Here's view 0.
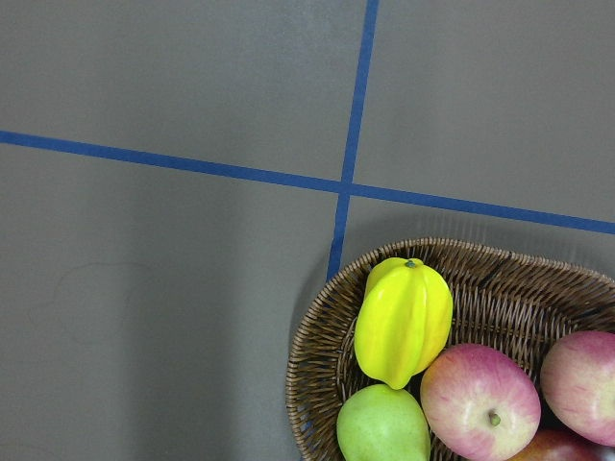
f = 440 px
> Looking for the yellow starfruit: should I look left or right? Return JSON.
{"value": "right"}
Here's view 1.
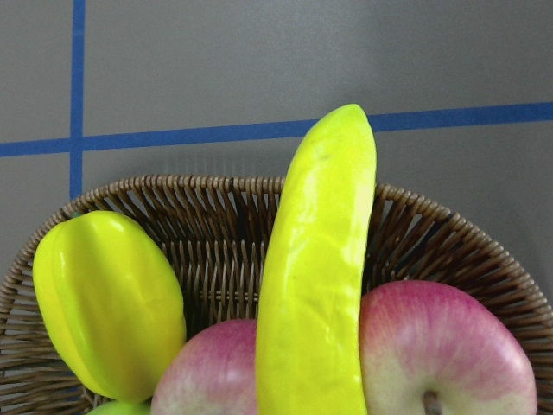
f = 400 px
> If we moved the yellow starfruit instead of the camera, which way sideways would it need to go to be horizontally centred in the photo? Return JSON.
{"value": "right"}
